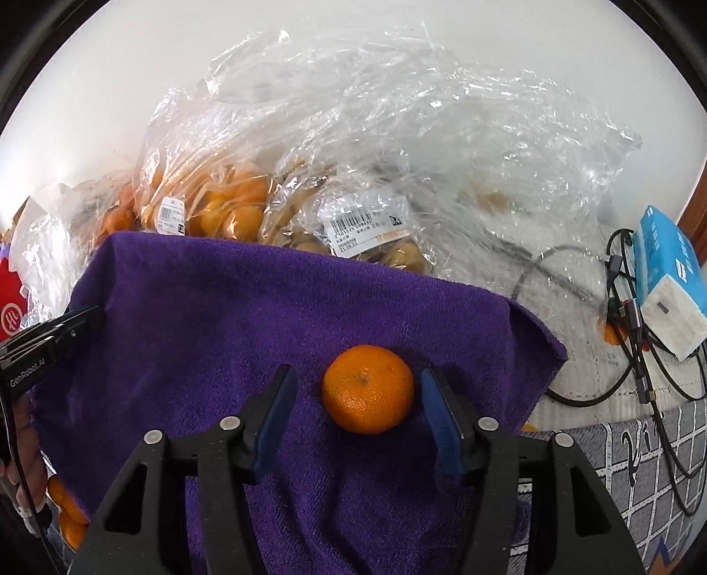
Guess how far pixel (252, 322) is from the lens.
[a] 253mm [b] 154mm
[b] 154mm

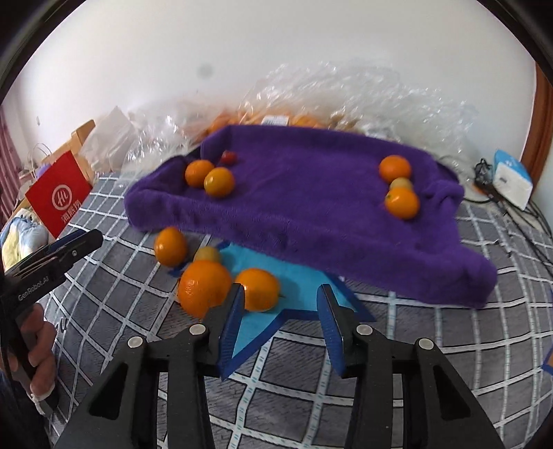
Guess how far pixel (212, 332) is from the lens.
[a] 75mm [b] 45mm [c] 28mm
[a] 75mm

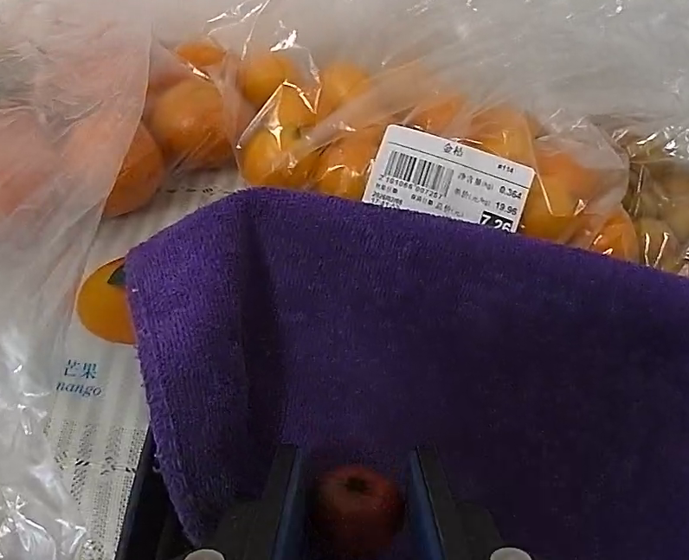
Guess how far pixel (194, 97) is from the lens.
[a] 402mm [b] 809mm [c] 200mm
[c] 200mm

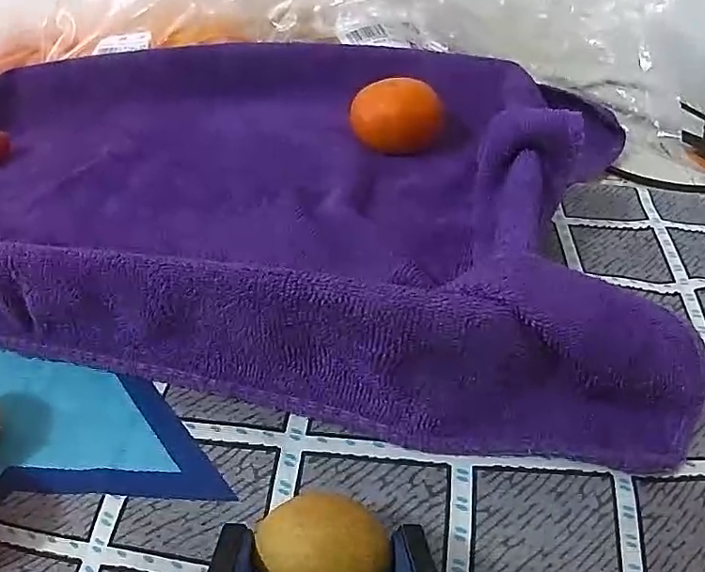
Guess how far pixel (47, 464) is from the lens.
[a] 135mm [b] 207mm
[a] 135mm

